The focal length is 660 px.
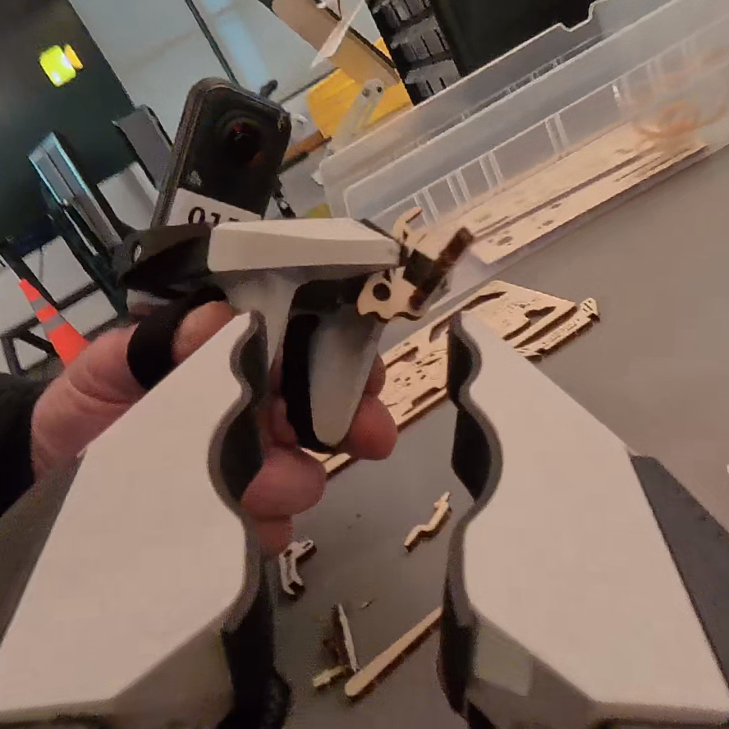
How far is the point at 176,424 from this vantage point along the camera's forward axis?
3.82 inches

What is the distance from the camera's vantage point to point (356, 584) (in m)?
0.260

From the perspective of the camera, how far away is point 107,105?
3458 millimetres

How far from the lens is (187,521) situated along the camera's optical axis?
0.081 meters

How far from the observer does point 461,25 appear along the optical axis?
25.95 inches

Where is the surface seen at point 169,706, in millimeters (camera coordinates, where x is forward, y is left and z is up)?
(64, 19, -34)

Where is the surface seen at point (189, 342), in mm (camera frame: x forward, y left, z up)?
(195, 52, 6)

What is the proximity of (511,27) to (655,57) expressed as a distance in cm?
29.7

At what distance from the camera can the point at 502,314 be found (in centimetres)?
39.5

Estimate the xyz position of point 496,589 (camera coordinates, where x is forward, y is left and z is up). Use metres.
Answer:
(0.073, -0.015, -0.025)

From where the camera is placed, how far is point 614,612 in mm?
71

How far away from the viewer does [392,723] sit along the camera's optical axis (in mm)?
199

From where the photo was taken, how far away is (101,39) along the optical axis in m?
4.603
